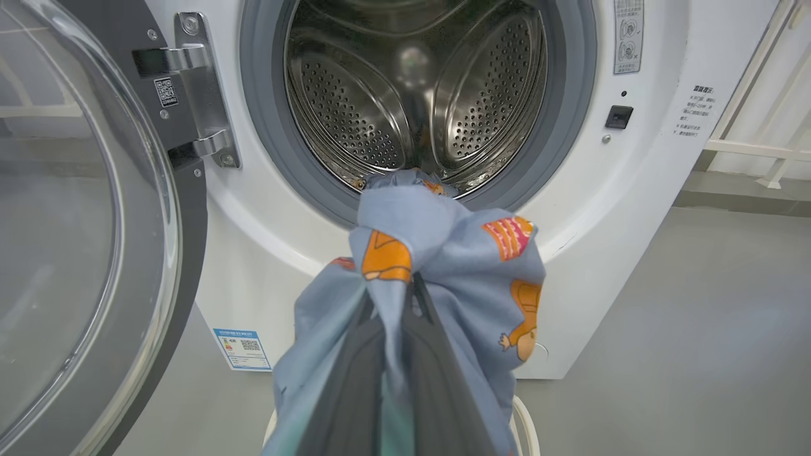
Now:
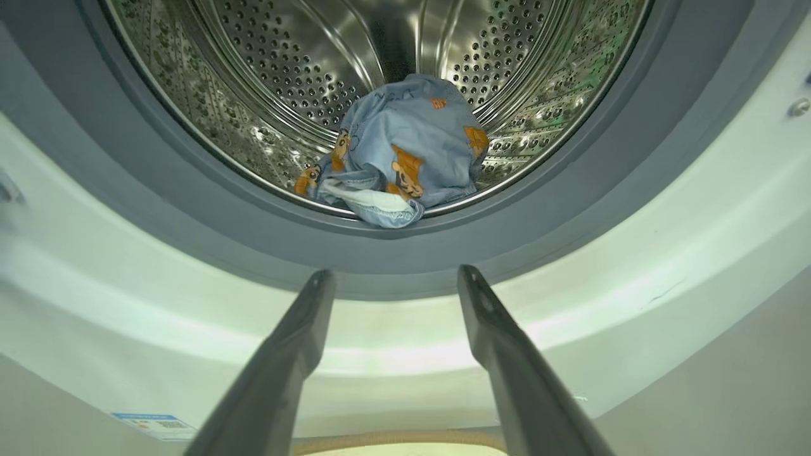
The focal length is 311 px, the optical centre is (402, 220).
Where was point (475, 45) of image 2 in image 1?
[472, 110]
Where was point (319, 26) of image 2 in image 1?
[367, 94]
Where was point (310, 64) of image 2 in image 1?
[359, 119]
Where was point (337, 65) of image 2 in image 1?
[376, 120]
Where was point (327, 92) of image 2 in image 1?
[368, 137]
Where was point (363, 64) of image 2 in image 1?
[395, 119]
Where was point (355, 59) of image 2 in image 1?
[390, 116]
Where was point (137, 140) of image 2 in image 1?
[299, 145]
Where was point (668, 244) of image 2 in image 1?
[560, 210]
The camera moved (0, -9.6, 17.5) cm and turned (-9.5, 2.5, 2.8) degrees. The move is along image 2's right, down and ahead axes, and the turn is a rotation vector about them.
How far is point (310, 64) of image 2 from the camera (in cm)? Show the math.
Match in image 1: (359, 119)
Lens distortion: small
With the camera's turn undone = (359, 119) rotated by (9.5, -2.5, -2.8) degrees = (335, 60)
Shift in x = 335 - 310 = 25 px
Pixels from centre = 335 - 402 = -67 px
Depth = (focal length * move right - pixels from centre * move ahead) / shift = (311 * 0 - (-67) * 17.5) / 25 = (0 - (-1172.5)) / 25 = 1172.5 / 25 = 46.9 cm
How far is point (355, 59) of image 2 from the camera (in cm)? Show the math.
Match in image 1: (390, 116)
Lens distortion: small
With the camera's turn undone = (390, 116) rotated by (9.5, -2.5, -2.8) degrees = (368, 55)
Shift in x = 368 - 355 = 13 px
Pixels from centre = 368 - 402 = -34 px
Depth = (focal length * move right - pixels from centre * move ahead) / shift = (311 * 0 - (-34) * 17.5) / 13 = (0 - (-595)) / 13 = 595 / 13 = 45.8 cm
